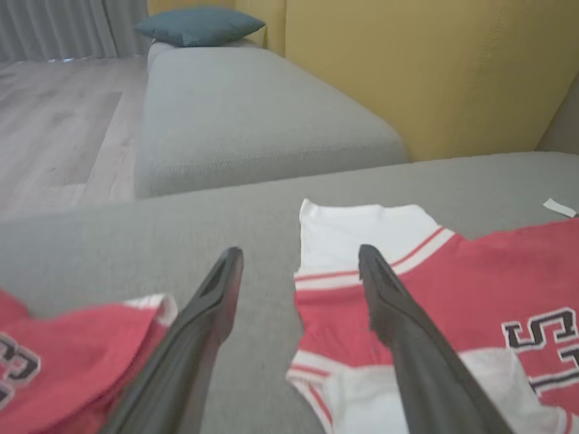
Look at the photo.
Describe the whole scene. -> Red and white clothes with dark-outlined lettering lie on a grey upholstered seat, with two dark gripper fingers reaching in over them. Behind them are another grey seat section, yellow upholstery and a blue-green cushion. A light wood-look floor and a grey curtain can be seen at the upper left.
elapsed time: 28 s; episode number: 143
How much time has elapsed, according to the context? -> The elapsed time is 28 seconds.
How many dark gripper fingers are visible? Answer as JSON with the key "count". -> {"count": 2}
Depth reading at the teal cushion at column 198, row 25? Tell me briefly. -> The depth is 137.7 centimetres.
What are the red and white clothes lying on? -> They are lying on a grey upholstered surface that looks like a sofa seat.
